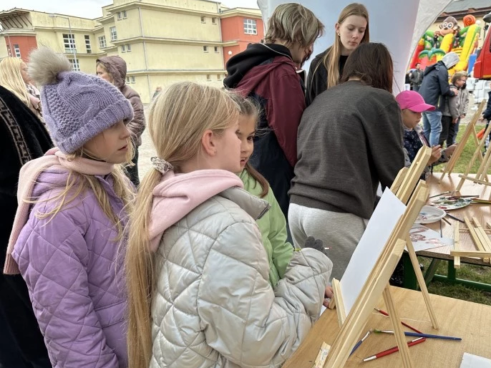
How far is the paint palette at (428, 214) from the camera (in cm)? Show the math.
Edges: (419, 212), (445, 215)
Actual span across the view: about 14.7 cm
Apparent span = sqrt((445 - 419)^2 + (215 - 212)^2) = 26 px
Focal length: about 370 px
Distance from the camera = focal length * actual span / apparent span = 370 * 14.7 / 26 = 209.2 cm
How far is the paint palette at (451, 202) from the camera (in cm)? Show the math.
Edges: (430, 202), (471, 202)
Actual span across the view: about 26.2 cm
Apparent span = 471 - 430 = 41 px
Distance from the camera = focal length * actual span / apparent span = 370 * 26.2 / 41 = 236.4 cm
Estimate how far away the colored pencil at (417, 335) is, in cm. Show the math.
Edges: (372, 330), (462, 339)
Actual span across the view: about 27.3 cm
Apparent span = sqrt((462 - 372)^2 + (339 - 330)^2) = 90 px
Distance from the camera = focal length * actual span / apparent span = 370 * 27.3 / 90 = 112.2 cm
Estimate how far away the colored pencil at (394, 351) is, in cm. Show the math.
Edges: (362, 361), (425, 338)
Actual span across the view: about 19.6 cm
Apparent span = sqrt((425 - 362)^2 + (361 - 338)^2) = 67 px
Distance from the camera = focal length * actual span / apparent span = 370 * 19.6 / 67 = 108.2 cm
